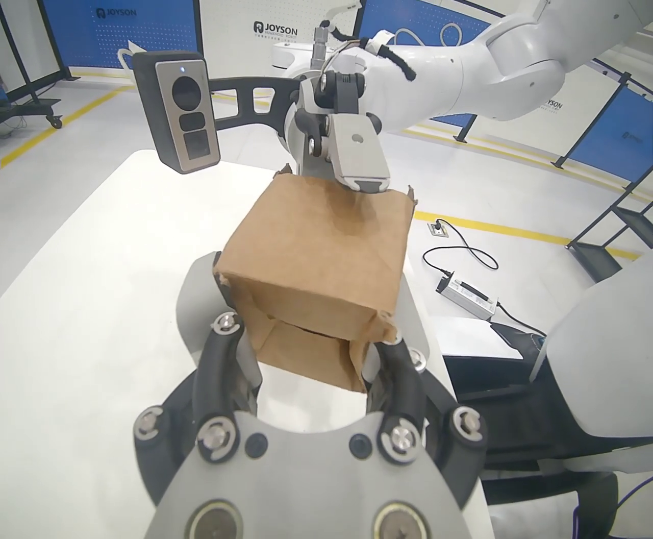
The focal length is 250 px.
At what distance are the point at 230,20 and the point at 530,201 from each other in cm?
316.8

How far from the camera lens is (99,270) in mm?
328

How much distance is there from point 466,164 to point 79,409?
305.0 centimetres

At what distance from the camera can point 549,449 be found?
1.591ft

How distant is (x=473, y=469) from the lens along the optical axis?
6.2cm

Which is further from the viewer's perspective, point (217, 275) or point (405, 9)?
point (405, 9)

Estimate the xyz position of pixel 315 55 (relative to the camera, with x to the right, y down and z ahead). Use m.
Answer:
(0.003, -0.176, 0.188)

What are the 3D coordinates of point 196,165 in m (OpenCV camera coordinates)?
(-0.079, -0.075, 0.165)

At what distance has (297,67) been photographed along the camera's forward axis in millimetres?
209

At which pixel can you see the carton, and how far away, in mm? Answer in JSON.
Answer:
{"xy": [327, 254], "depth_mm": 107}

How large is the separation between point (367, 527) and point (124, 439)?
282mm

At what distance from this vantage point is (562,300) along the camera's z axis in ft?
4.528

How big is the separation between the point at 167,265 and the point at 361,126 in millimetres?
341

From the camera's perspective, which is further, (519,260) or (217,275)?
(519,260)

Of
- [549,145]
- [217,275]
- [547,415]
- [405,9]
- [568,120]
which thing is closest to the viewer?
[217,275]

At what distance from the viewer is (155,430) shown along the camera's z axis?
69mm

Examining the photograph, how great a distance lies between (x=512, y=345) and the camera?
0.676 metres

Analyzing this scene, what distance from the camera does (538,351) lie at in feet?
2.181
